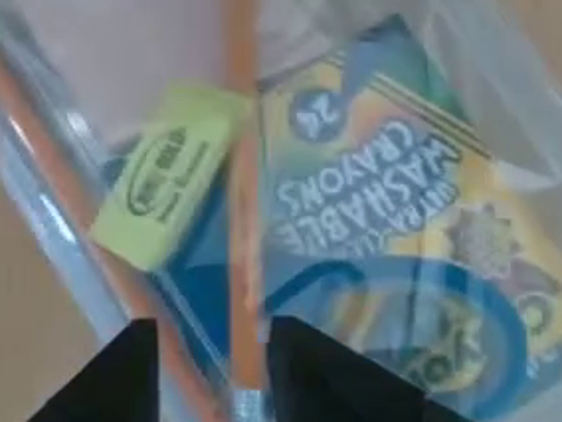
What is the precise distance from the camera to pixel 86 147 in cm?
19.5

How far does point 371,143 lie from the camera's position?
203 mm

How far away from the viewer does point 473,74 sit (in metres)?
0.221

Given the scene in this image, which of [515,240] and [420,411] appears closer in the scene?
[420,411]

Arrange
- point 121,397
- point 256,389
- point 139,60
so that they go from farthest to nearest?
1. point 139,60
2. point 256,389
3. point 121,397

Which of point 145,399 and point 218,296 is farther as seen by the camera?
point 218,296

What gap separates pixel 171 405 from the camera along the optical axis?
187mm

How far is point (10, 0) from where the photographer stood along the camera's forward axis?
19.8 centimetres

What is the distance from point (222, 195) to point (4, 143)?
0.071 meters

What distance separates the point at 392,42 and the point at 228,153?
0.069 m

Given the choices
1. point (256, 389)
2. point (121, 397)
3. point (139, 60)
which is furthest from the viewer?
point (139, 60)

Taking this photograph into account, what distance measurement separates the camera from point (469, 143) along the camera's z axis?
21.5 cm

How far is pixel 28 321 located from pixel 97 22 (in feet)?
0.319

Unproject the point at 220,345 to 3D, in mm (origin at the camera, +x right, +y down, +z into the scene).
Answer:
(-18, 39, 184)

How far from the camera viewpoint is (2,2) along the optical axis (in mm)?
198

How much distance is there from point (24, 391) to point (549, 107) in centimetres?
18.6

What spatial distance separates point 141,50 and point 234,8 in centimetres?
3.3

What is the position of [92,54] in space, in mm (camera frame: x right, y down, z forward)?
(-60, -50, 200)

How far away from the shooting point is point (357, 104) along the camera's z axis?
8.07 inches

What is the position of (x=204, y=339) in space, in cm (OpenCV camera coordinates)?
(-2.2, 3.7, 18.4)

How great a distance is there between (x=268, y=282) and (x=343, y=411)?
4.43 inches

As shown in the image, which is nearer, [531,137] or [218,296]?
[218,296]

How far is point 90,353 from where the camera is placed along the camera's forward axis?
0.615 ft
